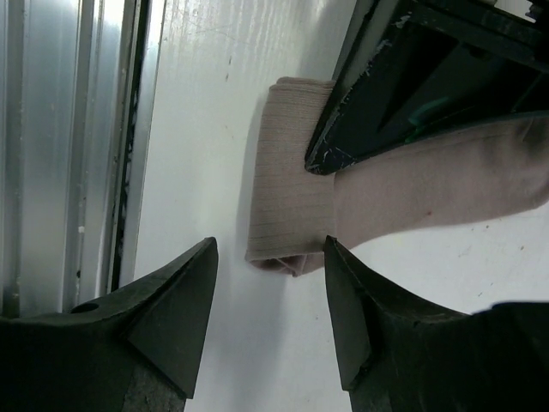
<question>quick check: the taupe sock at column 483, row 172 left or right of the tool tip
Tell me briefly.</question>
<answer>Right, judging by the image.</answer>
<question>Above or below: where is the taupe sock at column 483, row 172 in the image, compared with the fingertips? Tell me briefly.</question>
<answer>In the image, the taupe sock at column 483, row 172 is above the fingertips.</answer>
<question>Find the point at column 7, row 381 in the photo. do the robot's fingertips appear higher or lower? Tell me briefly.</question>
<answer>The robot's fingertips are higher in the photo.</answer>
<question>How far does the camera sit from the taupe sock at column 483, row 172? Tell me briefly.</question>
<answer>I'd estimate 7.7 in.</answer>
